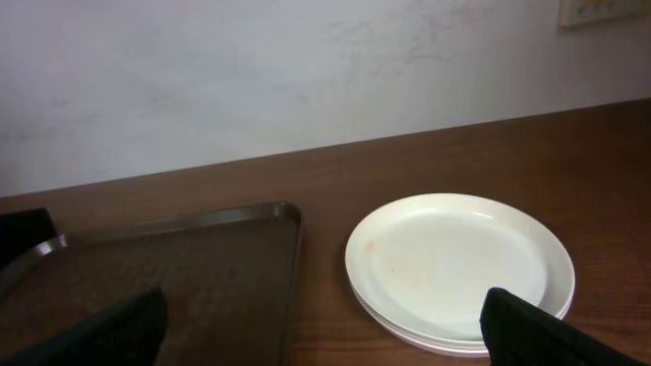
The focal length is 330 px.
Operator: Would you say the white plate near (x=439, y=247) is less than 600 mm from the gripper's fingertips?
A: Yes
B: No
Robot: A: Yes
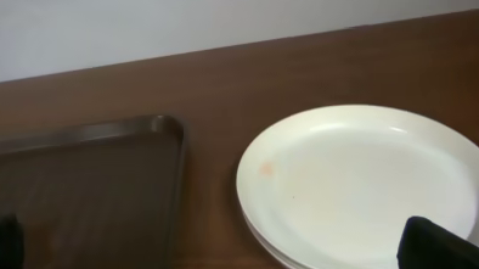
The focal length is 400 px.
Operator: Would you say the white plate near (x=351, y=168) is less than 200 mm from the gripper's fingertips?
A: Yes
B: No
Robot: B: No
